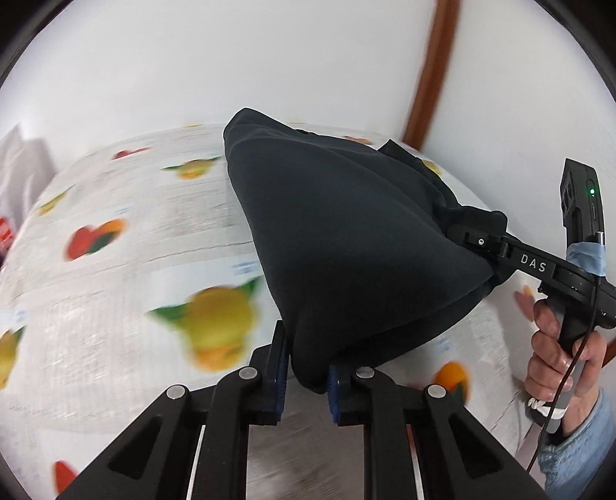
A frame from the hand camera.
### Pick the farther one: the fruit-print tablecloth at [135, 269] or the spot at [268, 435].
fruit-print tablecloth at [135, 269]

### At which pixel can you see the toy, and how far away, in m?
not in the image

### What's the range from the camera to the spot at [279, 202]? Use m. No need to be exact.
0.14

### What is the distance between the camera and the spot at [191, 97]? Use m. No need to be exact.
0.36

